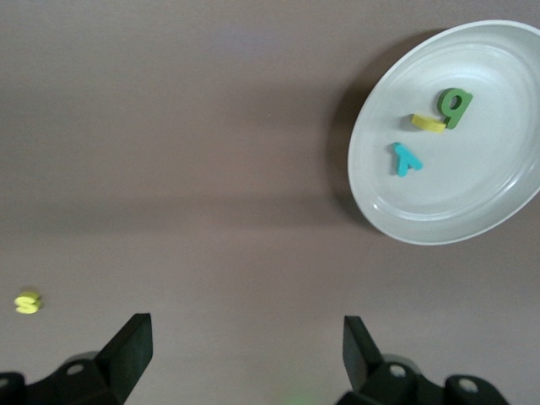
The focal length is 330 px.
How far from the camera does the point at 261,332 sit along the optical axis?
404 millimetres

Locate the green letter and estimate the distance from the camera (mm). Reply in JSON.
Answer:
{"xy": [455, 107], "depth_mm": 283}

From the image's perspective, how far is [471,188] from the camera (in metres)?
0.326

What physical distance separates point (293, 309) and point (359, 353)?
0.280 metres

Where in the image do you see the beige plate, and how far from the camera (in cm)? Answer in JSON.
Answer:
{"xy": [472, 186], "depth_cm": 32.5}

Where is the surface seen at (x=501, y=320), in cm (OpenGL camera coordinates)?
(30.0, -15.2, -42.3)

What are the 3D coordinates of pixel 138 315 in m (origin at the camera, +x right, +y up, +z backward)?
(-0.059, -0.049, -0.143)

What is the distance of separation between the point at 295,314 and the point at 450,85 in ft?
0.952

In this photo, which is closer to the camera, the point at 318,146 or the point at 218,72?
the point at 218,72

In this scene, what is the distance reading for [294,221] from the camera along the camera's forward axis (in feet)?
1.097

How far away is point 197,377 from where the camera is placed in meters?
0.435

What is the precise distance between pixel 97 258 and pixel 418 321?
15.28 inches

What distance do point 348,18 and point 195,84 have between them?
0.132 meters

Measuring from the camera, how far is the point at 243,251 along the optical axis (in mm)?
347

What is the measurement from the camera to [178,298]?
37.0 cm

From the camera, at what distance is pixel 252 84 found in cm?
27.2

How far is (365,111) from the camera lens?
0.869ft

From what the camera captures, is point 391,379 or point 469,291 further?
point 469,291

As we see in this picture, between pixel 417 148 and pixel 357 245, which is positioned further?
pixel 357 245
